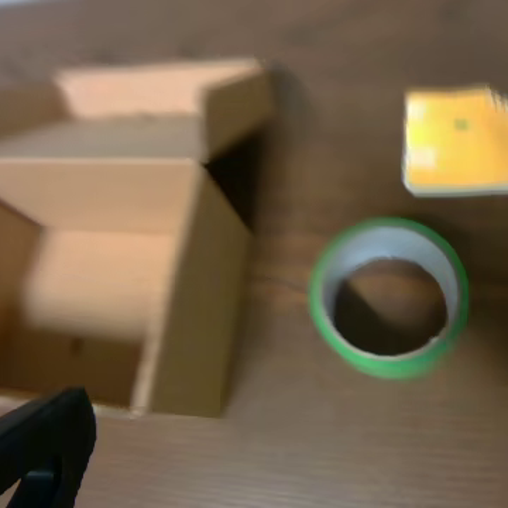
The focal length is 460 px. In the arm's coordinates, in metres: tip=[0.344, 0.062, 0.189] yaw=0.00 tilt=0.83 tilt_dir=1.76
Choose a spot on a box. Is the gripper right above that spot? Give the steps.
Box: at (61, 273)
Where the gripper would land: (371, 432)
Error right in the image ≈ -0.239 m
Error up in the image ≈ 0.114 m
Image right, in the arm's axes = (cos(yaw), sin(yaw)) = (cos(0.00), sin(0.00)) = (1.000, 0.000)
Image up, in the arm's axes = (-sin(yaw), cos(yaw)) = (0.000, 1.000)
Move = error right * image right + error up * image up = -0.239 * (1.000, 0.000) + 0.114 * (0.000, 1.000) = (-0.239, 0.114) m
Goal = tip + move = (0.344, 0.062) + (-0.239, 0.114) = (0.105, 0.176) m
Length of the move = sqrt((-0.239)^2 + 0.114^2) = 0.265 m
Lined up (within 0.02 m)? 0.265 >= 0.02, so no
